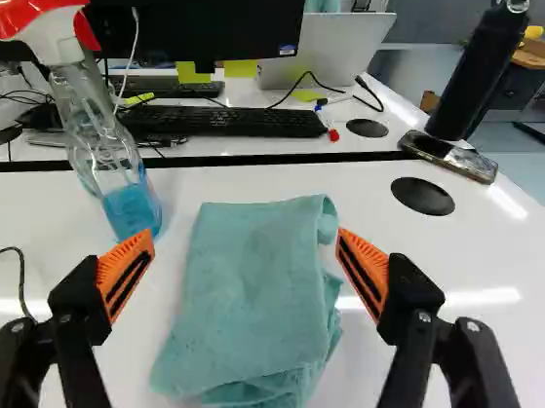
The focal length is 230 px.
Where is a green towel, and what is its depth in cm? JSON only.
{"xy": [255, 334], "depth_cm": 18.3}
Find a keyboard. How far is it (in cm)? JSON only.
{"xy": [142, 120], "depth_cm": 49.2}
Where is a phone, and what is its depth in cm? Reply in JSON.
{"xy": [465, 162], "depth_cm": 42.5}
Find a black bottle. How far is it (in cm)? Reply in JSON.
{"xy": [465, 101], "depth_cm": 44.5}
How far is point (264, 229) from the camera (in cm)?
27.7
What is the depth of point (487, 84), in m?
0.416
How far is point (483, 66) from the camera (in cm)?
40.5
